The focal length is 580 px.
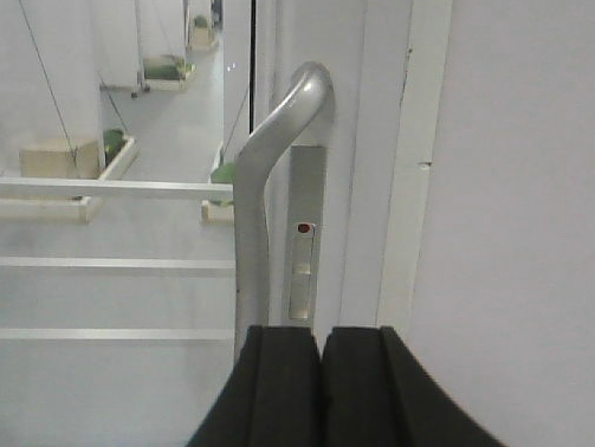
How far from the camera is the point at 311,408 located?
9.0 centimetres

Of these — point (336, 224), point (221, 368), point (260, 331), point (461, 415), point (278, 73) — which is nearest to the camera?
point (461, 415)

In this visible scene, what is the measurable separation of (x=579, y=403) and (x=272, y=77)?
40.1 cm

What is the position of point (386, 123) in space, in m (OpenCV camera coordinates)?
(0.065, -0.074, 0.427)

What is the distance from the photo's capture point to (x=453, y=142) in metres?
0.439

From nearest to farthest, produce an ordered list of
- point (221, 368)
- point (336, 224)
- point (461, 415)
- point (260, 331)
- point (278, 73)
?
point (461, 415) → point (260, 331) → point (278, 73) → point (336, 224) → point (221, 368)

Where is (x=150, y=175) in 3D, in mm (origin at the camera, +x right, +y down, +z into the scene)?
(-119, -39, 483)

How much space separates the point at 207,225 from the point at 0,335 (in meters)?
0.190

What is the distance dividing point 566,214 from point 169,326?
0.334 metres

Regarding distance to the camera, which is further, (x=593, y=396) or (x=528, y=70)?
(x=593, y=396)

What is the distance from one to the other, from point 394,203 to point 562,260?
151mm

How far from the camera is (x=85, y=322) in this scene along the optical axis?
1.612ft

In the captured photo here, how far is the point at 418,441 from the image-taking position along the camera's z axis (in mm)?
79

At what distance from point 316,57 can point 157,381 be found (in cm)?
30.6

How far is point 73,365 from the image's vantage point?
508 mm

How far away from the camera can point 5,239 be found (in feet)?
1.543

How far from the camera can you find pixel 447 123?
0.433 meters

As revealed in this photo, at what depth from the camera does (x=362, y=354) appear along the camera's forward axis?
0.104 metres

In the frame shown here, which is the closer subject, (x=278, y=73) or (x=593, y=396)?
(x=278, y=73)

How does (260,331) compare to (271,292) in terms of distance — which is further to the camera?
(271,292)

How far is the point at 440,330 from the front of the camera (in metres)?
0.506

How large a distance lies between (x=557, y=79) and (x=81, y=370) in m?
0.445

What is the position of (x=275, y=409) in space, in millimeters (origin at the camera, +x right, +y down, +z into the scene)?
(-3, 28, 90)
